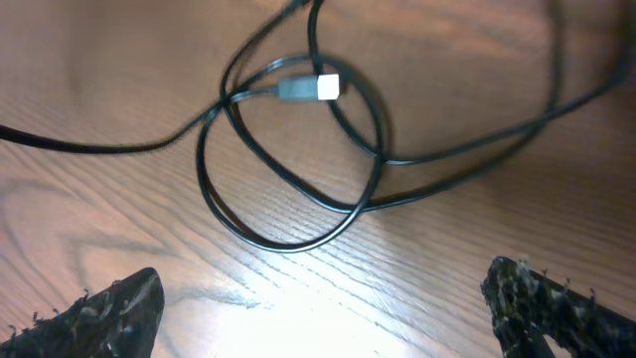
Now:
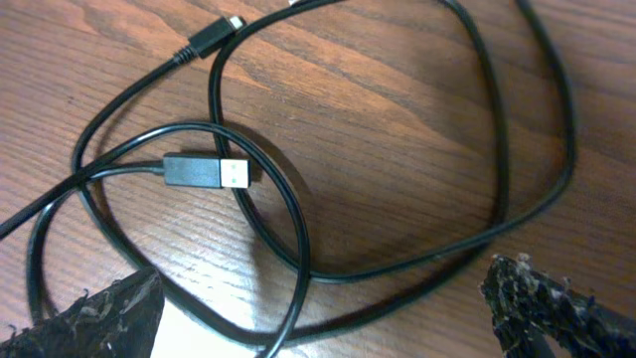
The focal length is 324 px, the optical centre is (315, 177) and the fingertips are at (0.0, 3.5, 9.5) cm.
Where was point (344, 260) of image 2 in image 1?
[412, 150]
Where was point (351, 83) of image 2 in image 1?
[420, 12]
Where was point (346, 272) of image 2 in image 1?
[413, 158]
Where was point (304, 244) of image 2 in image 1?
[380, 136]
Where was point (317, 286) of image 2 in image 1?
[391, 169]
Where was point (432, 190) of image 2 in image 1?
[490, 91]
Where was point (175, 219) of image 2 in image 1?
[287, 127]
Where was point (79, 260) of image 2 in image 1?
[226, 157]
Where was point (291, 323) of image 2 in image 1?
[368, 194]
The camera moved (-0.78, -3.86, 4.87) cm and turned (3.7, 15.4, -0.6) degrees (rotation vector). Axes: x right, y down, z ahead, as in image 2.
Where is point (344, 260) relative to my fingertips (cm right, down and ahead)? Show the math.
Match in image 1: (412, 150)
Lens distortion: small
Without the rotation = (412, 150) rotated by (-3.7, -15.4, 0.6) degrees = (322, 172)
Parallax in y = 172 − 260 = -88 px
Pixels from centre = 172 − 177 = -5 px
Depth = (focal length × move down − pixels from centre × move ahead) / parallax = (324 × (-3.86) − (-5) × 4.87) / (-88) = (-1250.64 − (-24.35)) / (-88) = -1226.29 / (-88) = 13.9 cm
Right of the camera = (x − centre x) × depth / focal length = (344 − 315) × 13.9 / 324 = 1.2 cm
Down from the camera = (y − centre y) × depth / focal length = (260 − 177) × 13.9 / 324 = 3.6 cm
From the fingertips = (right, down, depth) − fingertips = (1.2, 3.6, 13.9) − (0.0, 3.5, 9.5) = (1.2, 0.1, 4.4) cm
Between the fingers? no
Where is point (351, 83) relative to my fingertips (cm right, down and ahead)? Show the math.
Match in image 1: (420, 12)
Lens distortion: small
Without the rotation = (420, 12) rotated by (-3.7, -15.4, 0.6) degrees = (329, 45)
Parallax in y = 45 − 83 = -38 px
Pixels from centre = 45 − 177 = -132 px
Depth = (focal length × move down − pixels from centre × move ahead) / parallax = (324 × (-3.86) − (-132) × 4.87) / (-38) = (-1250.64 − (-642.84)) / (-38) = -607.8 / (-38) = 16.0 cm
Right of the camera = (x − centre x) × depth / focal length = (351 − 315) × 16.0 / 324 = 1.8 cm
Down from the camera = (y − centre y) × depth / focal length = (83 − 177) × 16.0 / 324 = -4.6 cm
From the fingertips = (right, down, depth) − fingertips = (1.8, -4.6, 16.0) − (0.0, 3.5, 9.5) = (1.8, -8.1, 6.5) cm
Between the fingers? no
